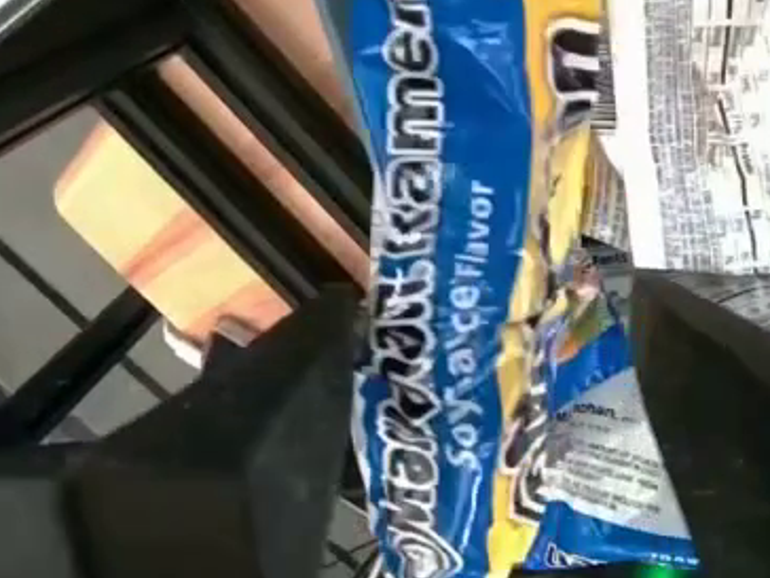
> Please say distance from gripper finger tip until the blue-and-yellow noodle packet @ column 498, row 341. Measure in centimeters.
around 0.4 centimeters
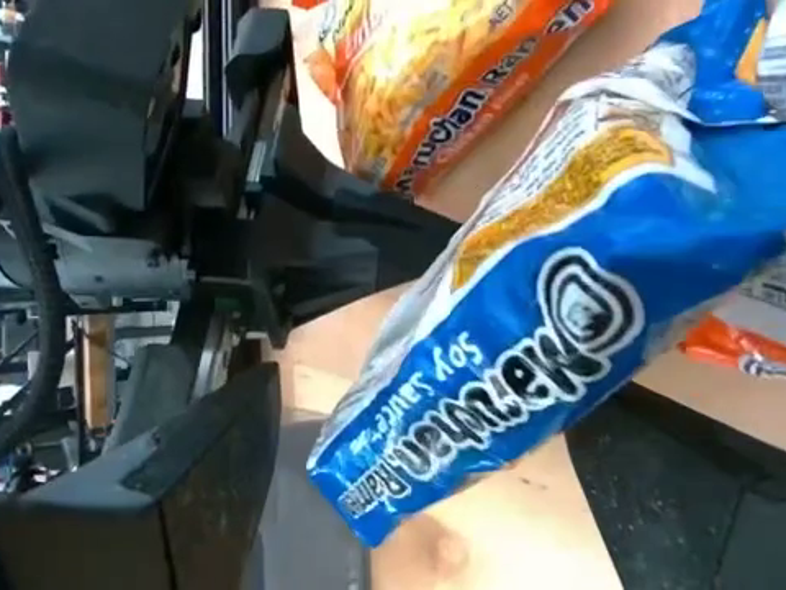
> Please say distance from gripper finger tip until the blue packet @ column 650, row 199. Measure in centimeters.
around 6.1 centimeters
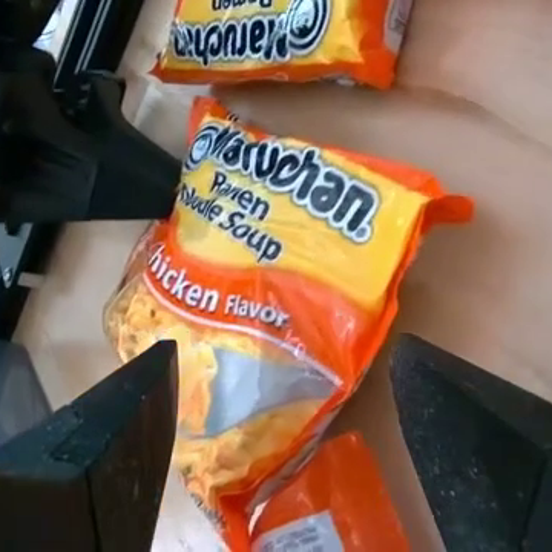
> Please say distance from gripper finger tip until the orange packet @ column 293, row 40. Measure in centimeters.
around 11.6 centimeters
